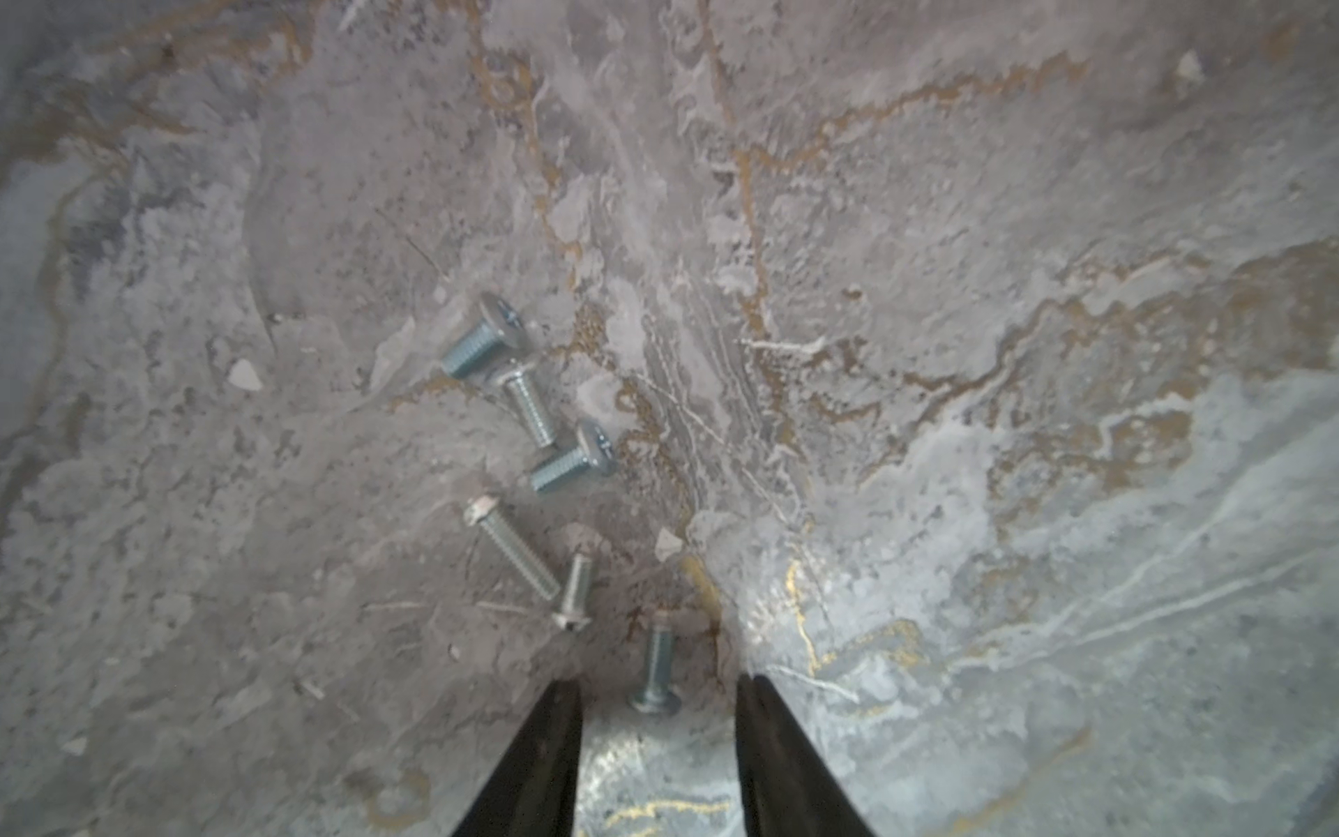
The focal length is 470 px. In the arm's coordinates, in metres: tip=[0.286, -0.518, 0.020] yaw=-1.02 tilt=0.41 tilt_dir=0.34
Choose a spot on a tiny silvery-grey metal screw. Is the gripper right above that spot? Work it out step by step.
Tiny silvery-grey metal screw: at (485, 513)
Going straight down, the gripper lands at: (658, 690)
Error right in the image: about -0.031 m
Error up in the image: about 0.038 m
Image right, in the arm's axes = (cos(yaw), sin(yaw)) = (cos(-1.02), sin(-1.02)) = (0.523, -0.852)
Image up, in the arm's axes = (-sin(yaw), cos(yaw)) = (0.852, 0.523)
Move = error right * image right + error up * image up = -0.031 * (0.523, -0.852) + 0.038 * (0.852, 0.523) = (0.016, 0.046) m
Target = tip + move = (0.286, -0.518) + (0.016, 0.046) = (0.302, -0.472) m
Length of the move = sqrt(0.016^2 + 0.046^2) = 0.049 m
Lined up (within 0.02 m)? 0.049 >= 0.02, so no
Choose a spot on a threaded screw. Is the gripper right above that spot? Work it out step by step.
Threaded screw: at (588, 455)
Going straight down, the gripper lands at: (658, 690)
Error right in the image: about -0.013 m
Error up in the image: about 0.047 m
Image right, in the arm's axes = (cos(yaw), sin(yaw)) = (cos(-1.02), sin(-1.02)) = (0.523, -0.852)
Image up, in the arm's axes = (-sin(yaw), cos(yaw)) = (0.852, 0.523)
Move = error right * image right + error up * image up = -0.013 * (0.523, -0.852) + 0.047 * (0.852, 0.523) = (0.033, 0.036) m
Target = tip + move = (0.286, -0.518) + (0.033, 0.036) = (0.319, -0.482) m
Length of the move = sqrt(0.033^2 + 0.036^2) = 0.049 m
Lined up (within 0.02 m)? 0.049 >= 0.02, so no
